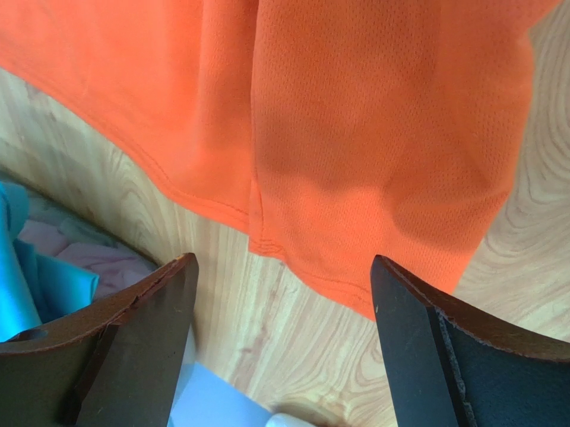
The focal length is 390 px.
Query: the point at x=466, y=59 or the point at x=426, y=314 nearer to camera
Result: point at x=426, y=314
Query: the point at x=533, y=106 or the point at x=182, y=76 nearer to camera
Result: point at x=533, y=106
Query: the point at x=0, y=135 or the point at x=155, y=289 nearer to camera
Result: point at x=155, y=289
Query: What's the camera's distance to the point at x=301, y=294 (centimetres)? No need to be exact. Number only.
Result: 25
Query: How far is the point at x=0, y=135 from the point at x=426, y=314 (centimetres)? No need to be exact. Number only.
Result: 40
